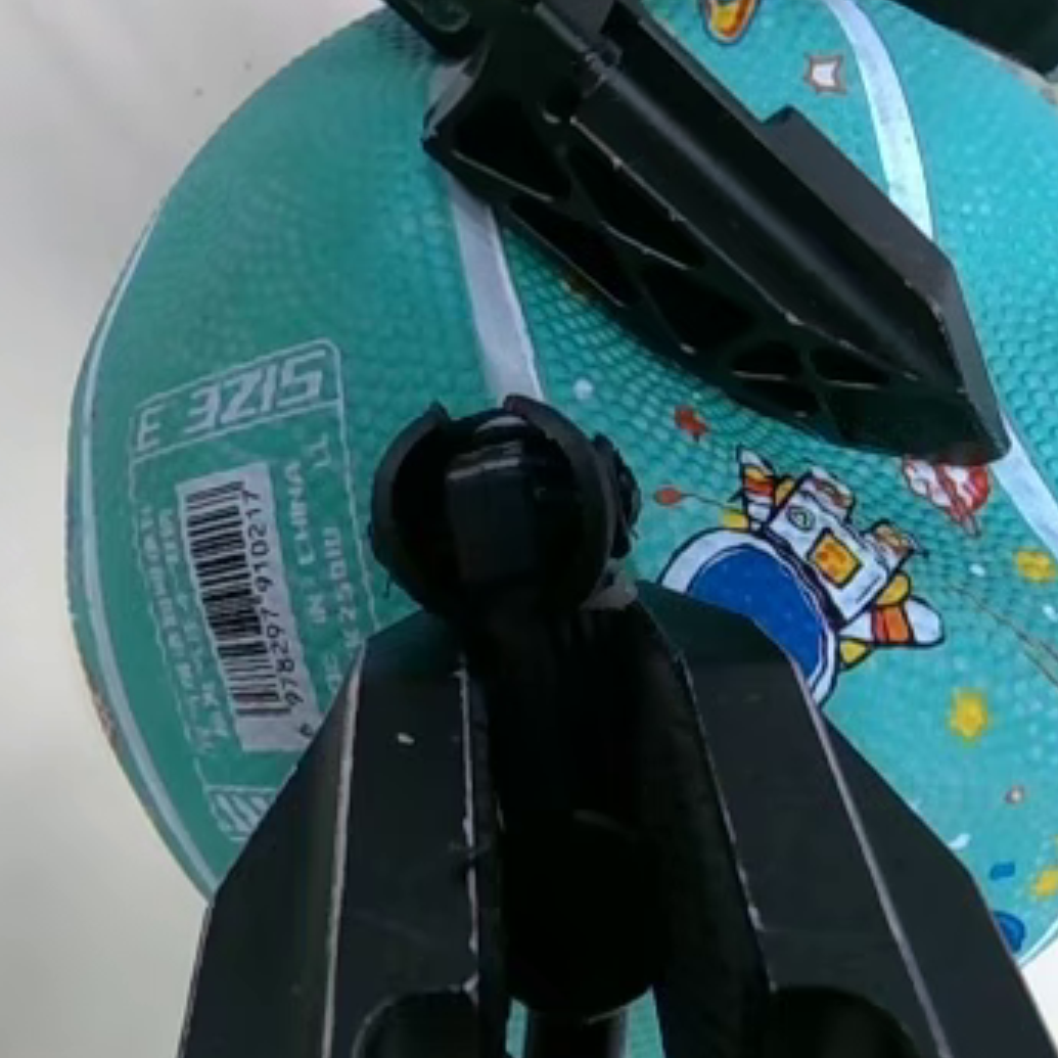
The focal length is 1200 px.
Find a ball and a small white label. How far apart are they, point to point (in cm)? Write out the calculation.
Ball: pixel (1007, 627), depth: about 12.1 cm
Small white label: pixel (234, 562), depth: about 12.1 cm
Difference in the image plane: about 7.9 cm
Depth difference = 12.1 - 12.1 = 0.0 cm
Total distance = sqrt(difference in the image plane^2 + depth difference^2) = sqrt(7.9^2 + 0.0^2) = 7.9 cm
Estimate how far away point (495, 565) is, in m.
0.09
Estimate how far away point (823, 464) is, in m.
0.12
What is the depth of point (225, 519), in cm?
12.2
